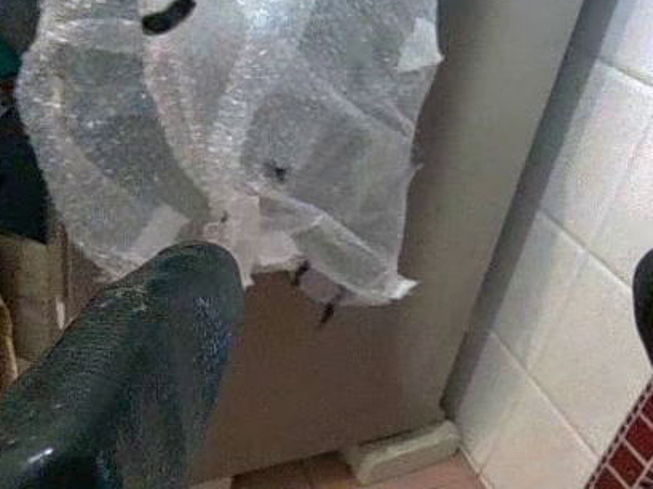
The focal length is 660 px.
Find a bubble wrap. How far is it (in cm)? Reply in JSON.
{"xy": [238, 101], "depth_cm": 52.7}
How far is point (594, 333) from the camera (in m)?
0.868
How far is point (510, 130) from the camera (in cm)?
79.1
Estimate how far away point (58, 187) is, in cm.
54.6
